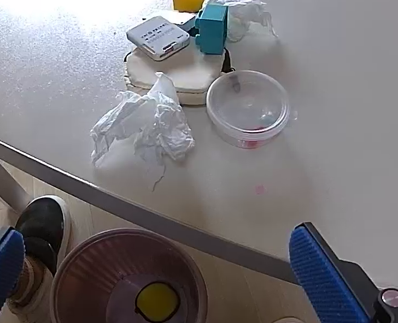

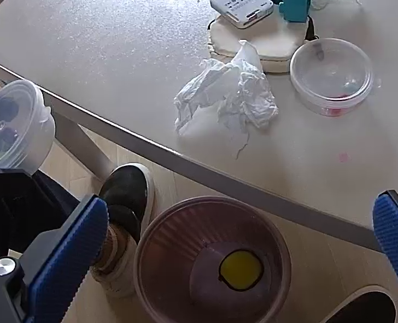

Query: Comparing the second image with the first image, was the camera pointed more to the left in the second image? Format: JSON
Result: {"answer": "yes"}
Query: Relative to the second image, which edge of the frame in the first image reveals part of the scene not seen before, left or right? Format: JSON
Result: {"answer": "right"}
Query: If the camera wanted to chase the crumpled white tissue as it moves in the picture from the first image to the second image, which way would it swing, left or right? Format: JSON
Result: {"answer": "right"}
